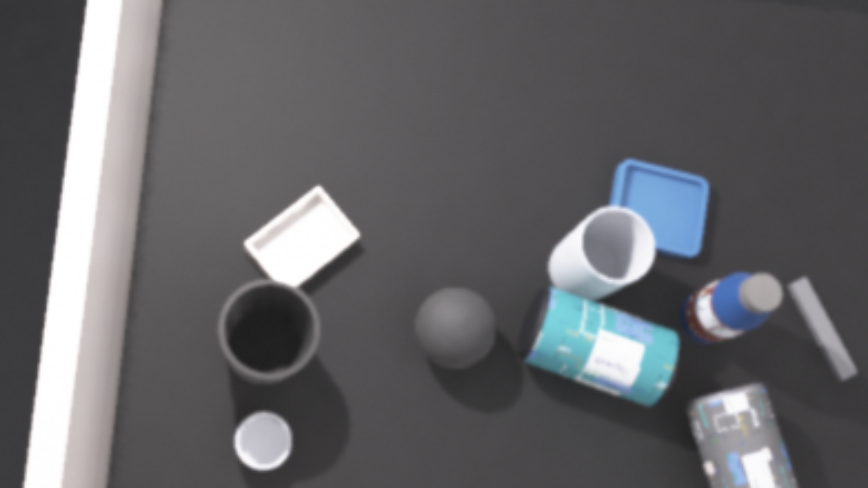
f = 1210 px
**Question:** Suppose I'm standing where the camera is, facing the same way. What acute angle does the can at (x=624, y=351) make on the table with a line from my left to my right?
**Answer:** About 18°.

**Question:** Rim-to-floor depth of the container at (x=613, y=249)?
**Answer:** About 9 centimetres.

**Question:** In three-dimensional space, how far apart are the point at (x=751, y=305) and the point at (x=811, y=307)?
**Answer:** About 15 centimetres.

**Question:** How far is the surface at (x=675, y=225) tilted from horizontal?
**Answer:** About 0°.

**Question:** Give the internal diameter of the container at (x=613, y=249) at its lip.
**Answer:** About 6 centimetres.

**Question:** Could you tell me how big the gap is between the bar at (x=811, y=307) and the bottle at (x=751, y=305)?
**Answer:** About 6 centimetres.

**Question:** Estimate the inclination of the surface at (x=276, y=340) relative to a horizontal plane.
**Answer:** About 0°.

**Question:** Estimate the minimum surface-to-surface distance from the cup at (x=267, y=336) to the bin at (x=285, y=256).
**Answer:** About 1 centimetre.

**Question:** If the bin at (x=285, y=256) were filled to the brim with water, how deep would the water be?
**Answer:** About 2 centimetres.

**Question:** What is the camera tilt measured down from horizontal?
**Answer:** About 73°.

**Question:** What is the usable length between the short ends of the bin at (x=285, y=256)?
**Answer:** About 8 centimetres.

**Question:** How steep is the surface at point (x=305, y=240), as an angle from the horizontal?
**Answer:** About 0°.

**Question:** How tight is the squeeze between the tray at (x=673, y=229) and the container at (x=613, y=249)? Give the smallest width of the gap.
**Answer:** About 1 centimetre.

